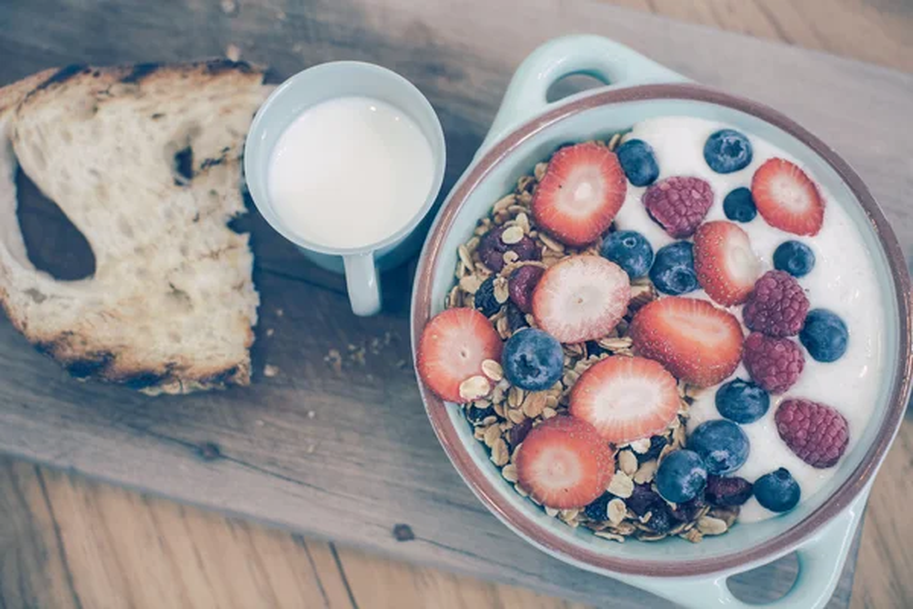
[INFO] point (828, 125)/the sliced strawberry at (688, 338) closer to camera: The sliced strawberry at (688, 338)
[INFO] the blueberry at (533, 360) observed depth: 13.9 inches
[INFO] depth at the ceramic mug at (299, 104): 15.7 inches
